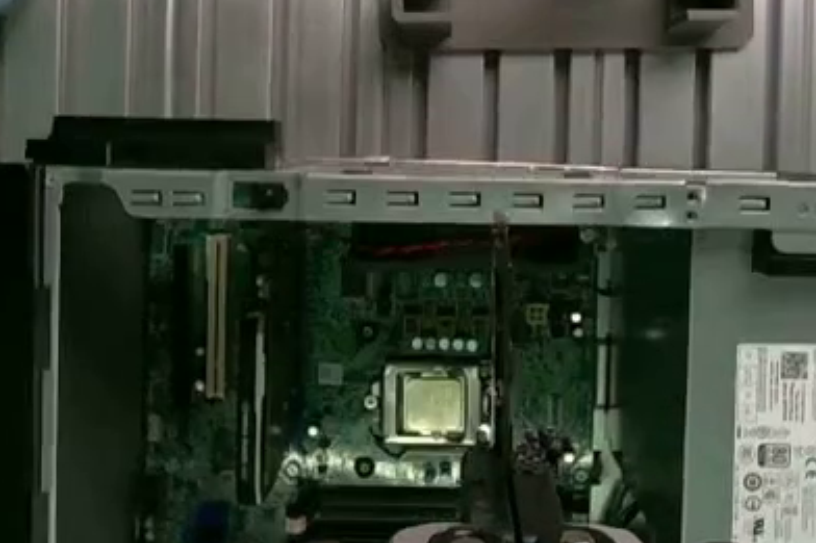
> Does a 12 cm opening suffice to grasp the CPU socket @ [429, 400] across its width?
Yes.
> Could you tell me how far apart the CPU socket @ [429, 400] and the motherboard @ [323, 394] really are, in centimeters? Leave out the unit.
5.8
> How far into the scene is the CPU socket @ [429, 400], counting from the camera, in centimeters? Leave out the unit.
44.5
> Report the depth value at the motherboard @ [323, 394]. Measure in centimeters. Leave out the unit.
45.0
